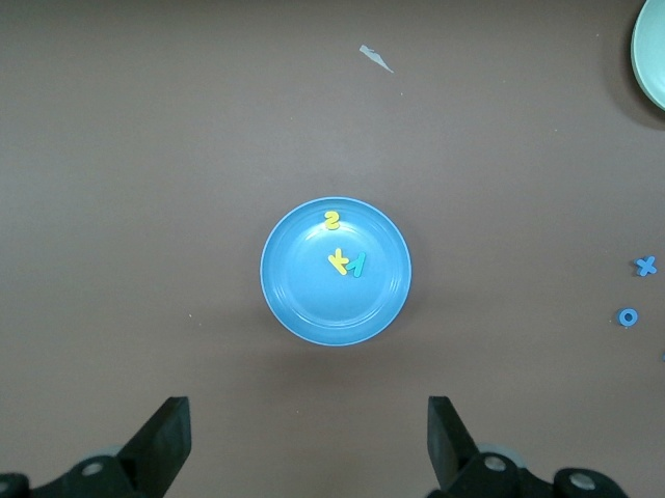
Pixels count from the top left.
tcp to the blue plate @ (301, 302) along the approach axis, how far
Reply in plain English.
Along where the gripper points, the separation between its tips and the blue plate @ (301, 302) is 38.1 centimetres.

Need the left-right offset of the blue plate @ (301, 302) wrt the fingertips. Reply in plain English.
The side offset from the fingertips to the blue plate @ (301, 302) works out to 3.6 centimetres to the left.

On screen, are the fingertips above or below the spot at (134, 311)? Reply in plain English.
In the 2D image, the fingertips are below the spot at (134, 311).

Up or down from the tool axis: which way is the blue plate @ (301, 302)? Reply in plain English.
In the tool frame, the vertical direction toward the blue plate @ (301, 302) is down.

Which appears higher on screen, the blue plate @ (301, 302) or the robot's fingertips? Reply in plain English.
The blue plate @ (301, 302) is higher in the shot.

